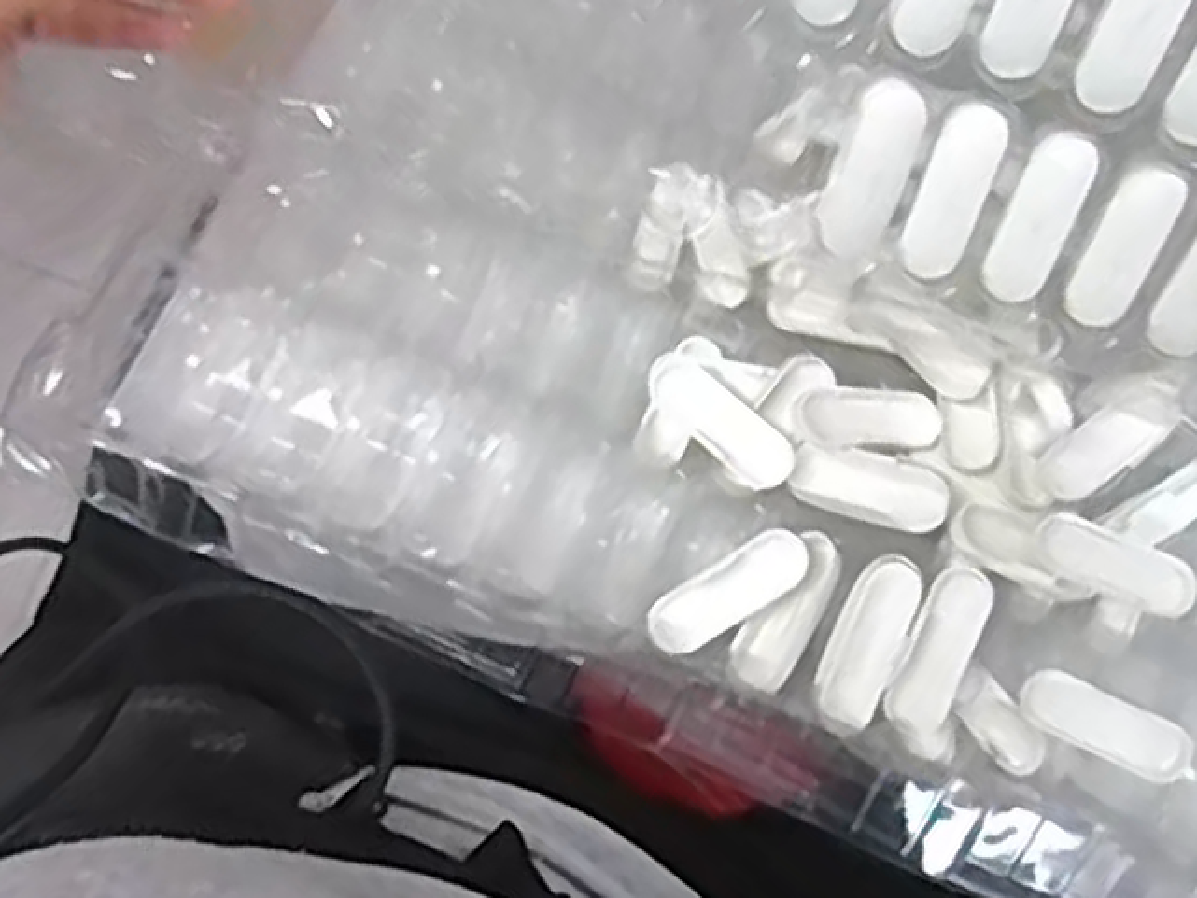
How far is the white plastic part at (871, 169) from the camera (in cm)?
41.7
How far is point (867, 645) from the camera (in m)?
0.456
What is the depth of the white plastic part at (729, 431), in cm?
49.5
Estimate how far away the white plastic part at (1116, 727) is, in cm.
47.2
